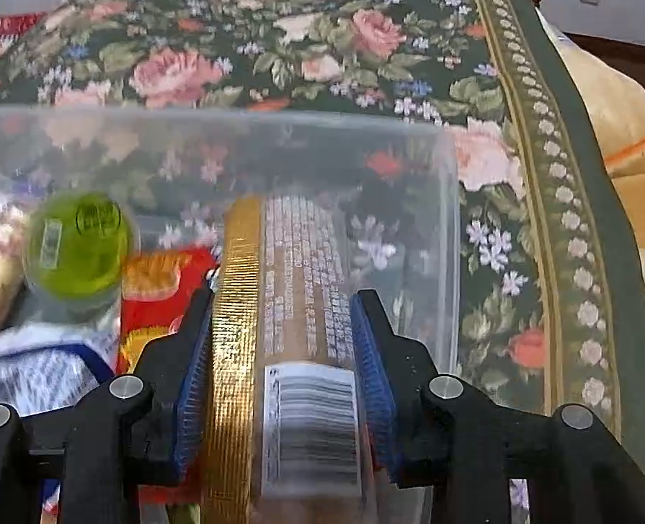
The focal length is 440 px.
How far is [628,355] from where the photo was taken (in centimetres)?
16.4

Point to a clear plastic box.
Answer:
(444, 223)

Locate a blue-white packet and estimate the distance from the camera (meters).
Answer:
(34, 377), 0.116 meters

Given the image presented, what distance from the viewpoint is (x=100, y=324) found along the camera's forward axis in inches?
6.83

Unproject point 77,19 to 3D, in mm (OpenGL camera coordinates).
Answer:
(-231, 225, -328)

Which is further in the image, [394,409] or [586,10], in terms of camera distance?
[586,10]

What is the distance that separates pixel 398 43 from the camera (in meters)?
0.322

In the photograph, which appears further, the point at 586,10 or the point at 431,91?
the point at 586,10

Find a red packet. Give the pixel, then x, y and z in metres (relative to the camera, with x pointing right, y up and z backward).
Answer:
(160, 277), at (-0.055, -0.006, -0.146)

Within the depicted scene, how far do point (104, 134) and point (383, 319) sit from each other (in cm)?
14.0

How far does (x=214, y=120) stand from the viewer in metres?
0.153

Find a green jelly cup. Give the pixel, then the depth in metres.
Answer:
(77,245), 0.160 metres

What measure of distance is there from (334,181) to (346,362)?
0.084 meters

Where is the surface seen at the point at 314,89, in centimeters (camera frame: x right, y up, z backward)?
(-0.4, 11.3, -27.8)

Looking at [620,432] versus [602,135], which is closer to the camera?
[620,432]

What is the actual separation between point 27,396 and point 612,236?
10.35 inches

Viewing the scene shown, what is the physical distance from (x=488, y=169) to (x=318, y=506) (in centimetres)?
20.0

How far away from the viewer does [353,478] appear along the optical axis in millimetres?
92

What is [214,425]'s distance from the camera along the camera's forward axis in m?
0.096

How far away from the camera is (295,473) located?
9.0 cm

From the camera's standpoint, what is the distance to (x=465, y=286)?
19.6 cm
